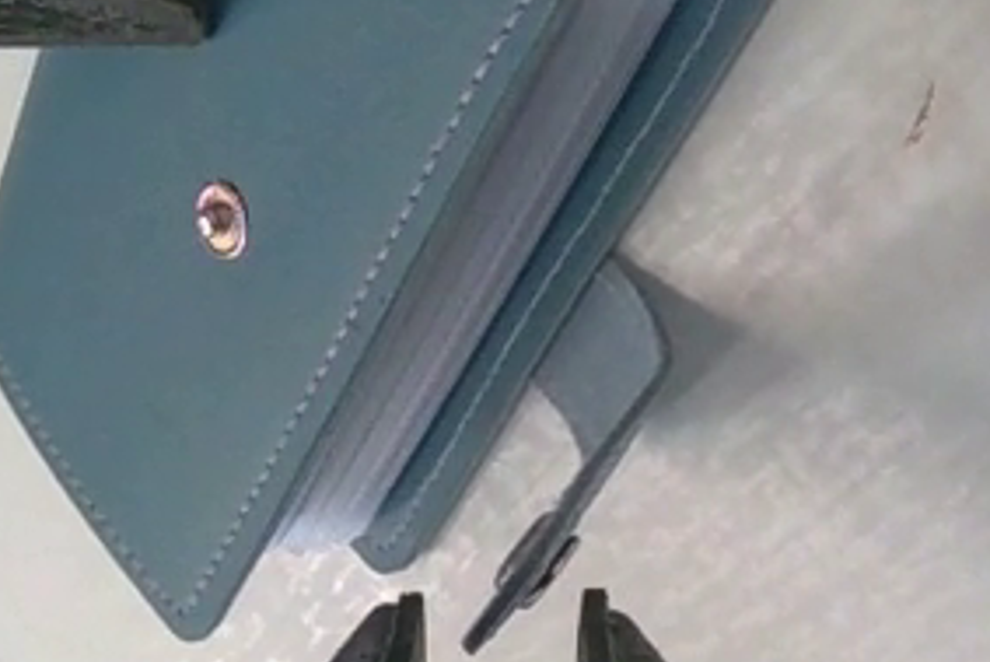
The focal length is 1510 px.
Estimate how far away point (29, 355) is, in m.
0.21
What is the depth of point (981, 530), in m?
0.17
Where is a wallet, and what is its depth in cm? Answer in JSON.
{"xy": [299, 271], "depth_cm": 17.0}
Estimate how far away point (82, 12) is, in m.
0.16
